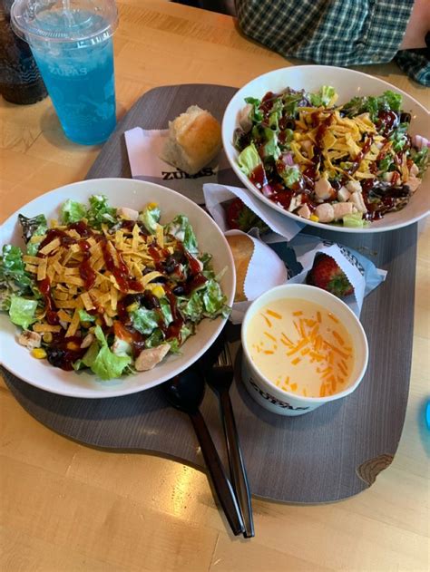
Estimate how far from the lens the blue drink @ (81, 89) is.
65.7 centimeters
